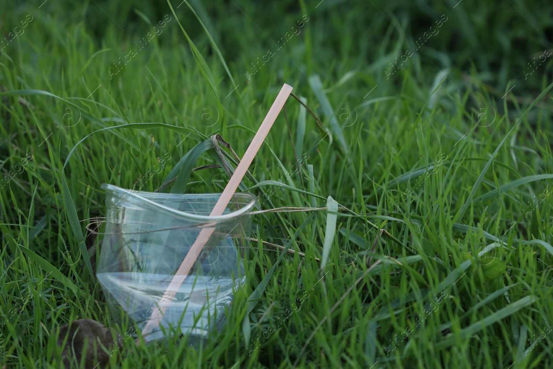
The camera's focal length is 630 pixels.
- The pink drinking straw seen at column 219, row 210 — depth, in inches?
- 15.6in
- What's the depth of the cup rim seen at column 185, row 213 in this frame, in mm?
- 366mm
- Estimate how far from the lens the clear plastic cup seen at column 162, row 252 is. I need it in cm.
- 38.8cm
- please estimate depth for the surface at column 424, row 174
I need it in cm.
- 47.9cm
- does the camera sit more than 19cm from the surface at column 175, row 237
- yep
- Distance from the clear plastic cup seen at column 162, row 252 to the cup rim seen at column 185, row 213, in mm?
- 37mm
